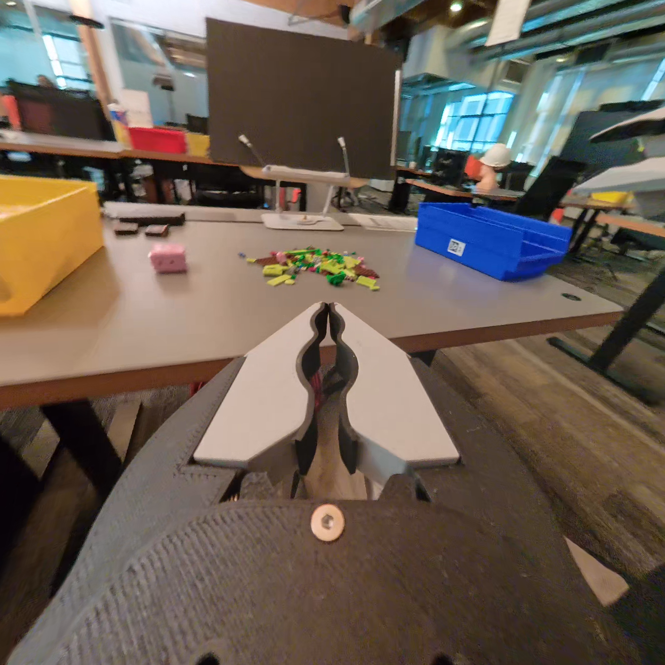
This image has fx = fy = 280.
Need depth of the spot at pixel (512, 469) from the camera. Tell me briefly.
=> Estimated at 6.3 cm.
Of the white stand seen at (304, 219) and the pink block seen at (168, 257), which is a longer way from the camera? Tell me briefly.
=> The white stand, it's more distant.
Judging from the image, how far is the yellow bin seen at (39, 237) from the blue bin seen at (486, 241)? Tell me briefly.
=> Looks like 74.1 cm.
What's the depth to the spot at pixel (150, 14)? Tell me briefly.
=> 493.7 cm.
Find the distance between the blue bin seen at (486, 241) and the camera. Tell me briefly.
=> Depth: 59.8 cm.
please estimate depth for the yellow bin seen at (39, 237)
Tell me briefly.
=> Estimated at 34.7 cm.
depth from camera for the dark panel seen at (302, 100)
Tell me briefly.
=> Approximately 66.4 cm.
Which one is less deep in the scene, the spot at pixel (624, 342) or the grey table seen at (143, 324)? Tell me briefly.
=> the grey table seen at (143, 324)
